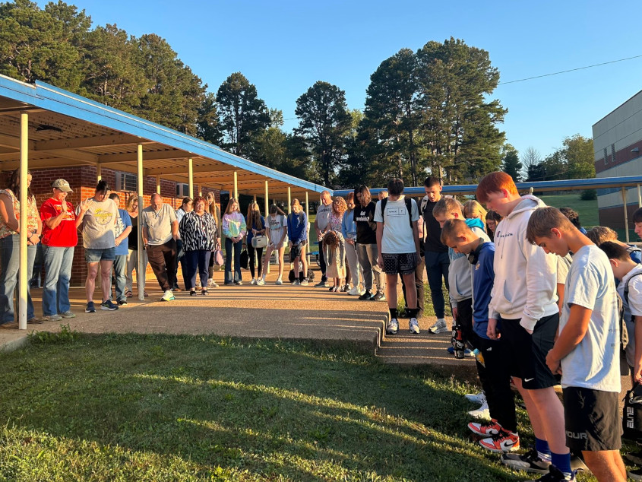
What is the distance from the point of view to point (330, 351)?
4917 mm

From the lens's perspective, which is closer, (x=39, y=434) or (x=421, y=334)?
(x=39, y=434)

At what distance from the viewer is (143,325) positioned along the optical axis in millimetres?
5805

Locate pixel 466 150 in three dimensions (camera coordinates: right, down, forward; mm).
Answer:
(14289, -8863, 46593)

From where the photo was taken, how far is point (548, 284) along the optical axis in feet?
9.07

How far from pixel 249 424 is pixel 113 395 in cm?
119

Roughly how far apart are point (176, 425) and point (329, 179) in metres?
51.3

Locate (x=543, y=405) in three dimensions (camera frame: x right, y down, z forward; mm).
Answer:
(1319, 975, 2801)

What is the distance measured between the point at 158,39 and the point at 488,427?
190ft

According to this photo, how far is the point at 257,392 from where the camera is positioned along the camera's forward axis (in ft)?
12.4

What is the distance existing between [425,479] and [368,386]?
1.39m

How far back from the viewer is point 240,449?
2909 millimetres

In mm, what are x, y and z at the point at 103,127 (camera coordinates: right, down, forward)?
(-3172, -1659, 6958)

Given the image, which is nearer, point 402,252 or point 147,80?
point 402,252

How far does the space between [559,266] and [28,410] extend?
12.7 ft

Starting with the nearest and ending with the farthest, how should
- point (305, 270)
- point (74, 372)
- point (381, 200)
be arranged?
point (74, 372) < point (381, 200) < point (305, 270)

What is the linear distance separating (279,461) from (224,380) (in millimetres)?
1348

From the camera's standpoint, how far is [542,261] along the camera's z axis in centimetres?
278

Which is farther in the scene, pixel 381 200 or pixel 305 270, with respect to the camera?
pixel 305 270

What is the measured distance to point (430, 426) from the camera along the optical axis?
356 cm

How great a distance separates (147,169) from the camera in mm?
11695

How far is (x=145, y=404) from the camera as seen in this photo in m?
3.48

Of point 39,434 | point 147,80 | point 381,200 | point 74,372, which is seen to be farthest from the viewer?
point 147,80
